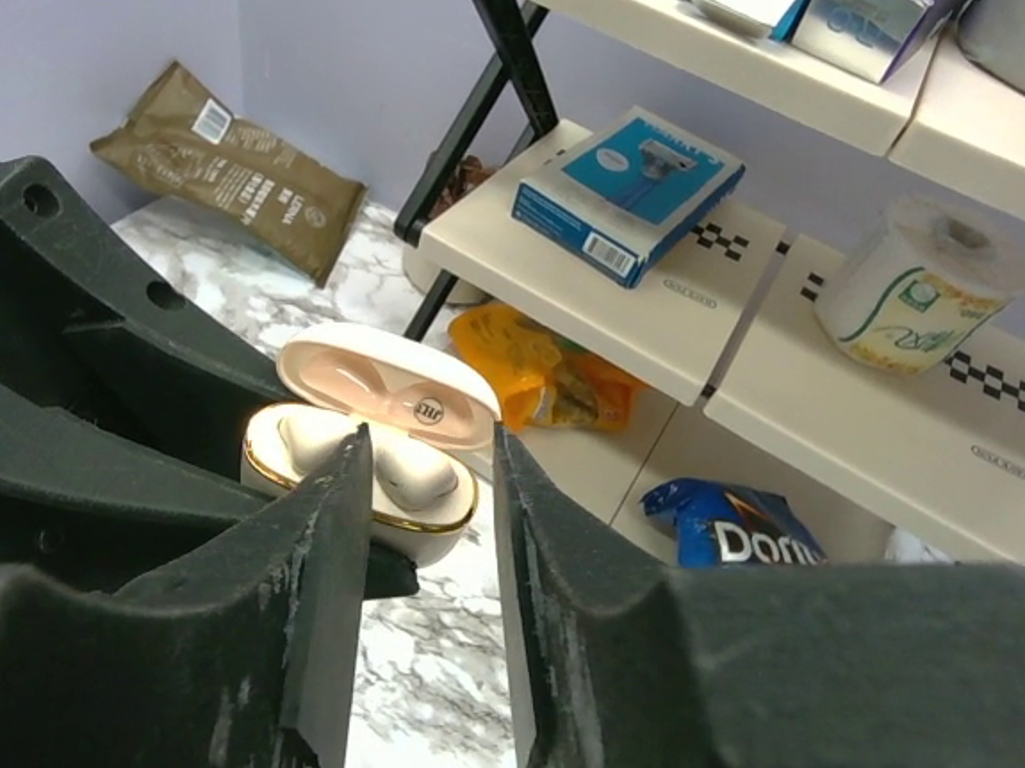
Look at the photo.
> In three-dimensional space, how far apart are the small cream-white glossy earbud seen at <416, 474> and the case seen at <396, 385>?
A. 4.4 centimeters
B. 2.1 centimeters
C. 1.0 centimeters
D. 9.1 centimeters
B
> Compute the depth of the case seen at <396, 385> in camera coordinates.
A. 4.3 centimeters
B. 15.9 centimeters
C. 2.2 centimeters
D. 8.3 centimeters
B
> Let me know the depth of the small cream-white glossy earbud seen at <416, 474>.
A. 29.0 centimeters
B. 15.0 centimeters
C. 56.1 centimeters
B
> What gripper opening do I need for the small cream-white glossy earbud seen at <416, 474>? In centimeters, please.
1.4 centimeters
